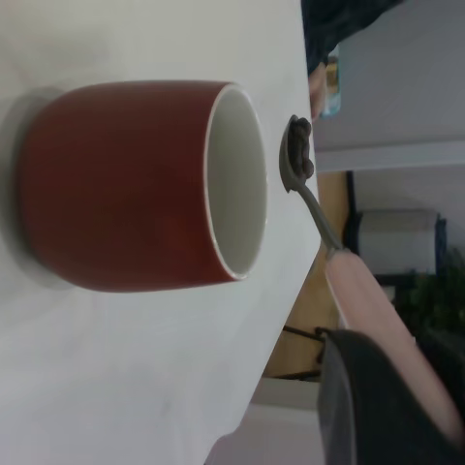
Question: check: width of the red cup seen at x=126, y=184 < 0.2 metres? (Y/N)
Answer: Y.

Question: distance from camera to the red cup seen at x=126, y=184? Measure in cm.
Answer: 22.0 centimetres.

